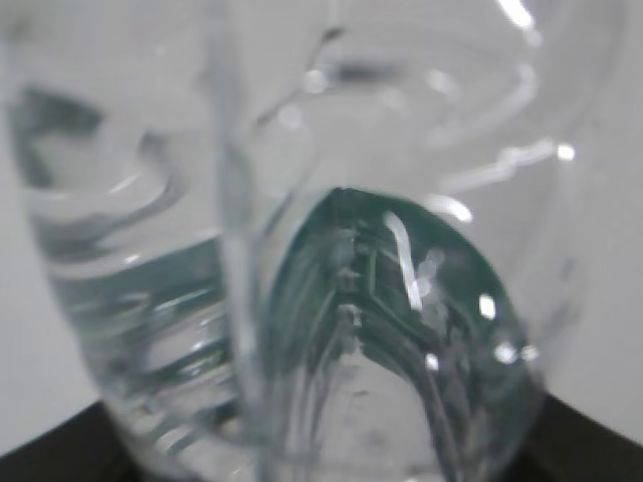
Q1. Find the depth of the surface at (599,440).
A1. 67 mm

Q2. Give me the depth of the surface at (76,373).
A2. 342 mm

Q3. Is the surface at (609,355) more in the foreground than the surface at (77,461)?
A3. nope

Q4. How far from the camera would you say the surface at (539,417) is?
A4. 74 mm

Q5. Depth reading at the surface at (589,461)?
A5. 62 mm

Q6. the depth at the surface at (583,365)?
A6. 285 mm

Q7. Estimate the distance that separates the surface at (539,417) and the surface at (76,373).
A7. 344 mm

